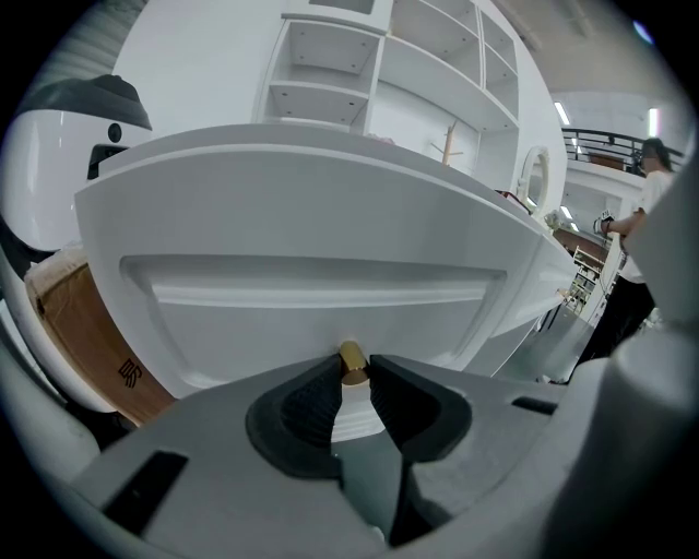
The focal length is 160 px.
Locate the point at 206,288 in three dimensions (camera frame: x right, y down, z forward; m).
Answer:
(-0.096, 0.007, 0.088)

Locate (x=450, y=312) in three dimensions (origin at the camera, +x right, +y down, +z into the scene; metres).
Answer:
(0.086, 0.031, 0.131)

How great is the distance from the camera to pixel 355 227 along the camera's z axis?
0.09 metres

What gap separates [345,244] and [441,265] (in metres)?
0.07

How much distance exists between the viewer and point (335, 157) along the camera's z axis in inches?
2.72

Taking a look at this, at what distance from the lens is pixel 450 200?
0.294 feet

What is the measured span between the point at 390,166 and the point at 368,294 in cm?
7.8

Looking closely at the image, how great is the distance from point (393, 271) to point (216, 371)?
0.17 metres

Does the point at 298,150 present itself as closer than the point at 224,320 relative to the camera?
Yes

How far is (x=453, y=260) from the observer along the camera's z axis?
0.11 m

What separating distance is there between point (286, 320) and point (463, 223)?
5.39 inches

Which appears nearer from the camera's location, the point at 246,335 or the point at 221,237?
the point at 221,237

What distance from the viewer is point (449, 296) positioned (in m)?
0.12

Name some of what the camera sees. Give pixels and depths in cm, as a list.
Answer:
- small brass knob [350,355]: 10.5 cm

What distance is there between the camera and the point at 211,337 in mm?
98

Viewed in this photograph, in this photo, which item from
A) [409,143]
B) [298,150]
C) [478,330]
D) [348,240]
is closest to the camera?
[298,150]

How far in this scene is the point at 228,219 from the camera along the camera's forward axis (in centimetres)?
7.0

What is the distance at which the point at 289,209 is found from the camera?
0.08m
